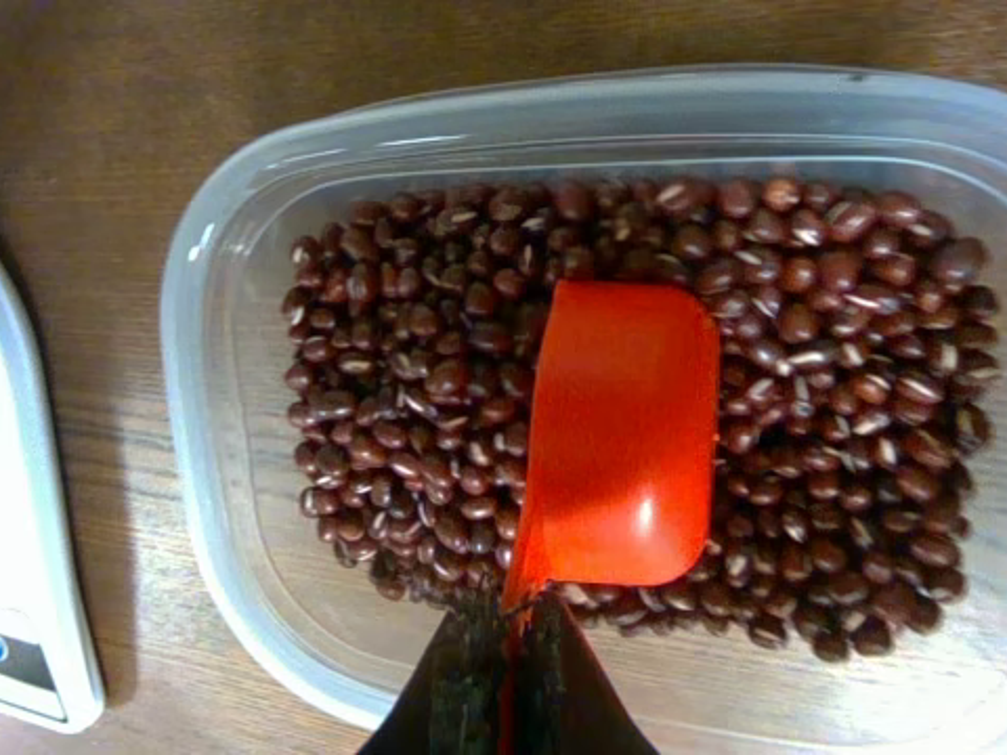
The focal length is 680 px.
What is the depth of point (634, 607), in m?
0.135
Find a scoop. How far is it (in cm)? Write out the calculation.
Pixel: (617, 506)
Edges: (603, 581), (646, 286)
Size in pixels = √((646 − 603)² + (581 − 286)²) = 298 px
Physical size ≈ 5.0 cm
Distance = focal length × physical size ÷ size in pixels = 680 × 5.0 ÷ 298 = 11.4 cm
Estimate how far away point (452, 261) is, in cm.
13.2
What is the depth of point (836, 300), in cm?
11.6
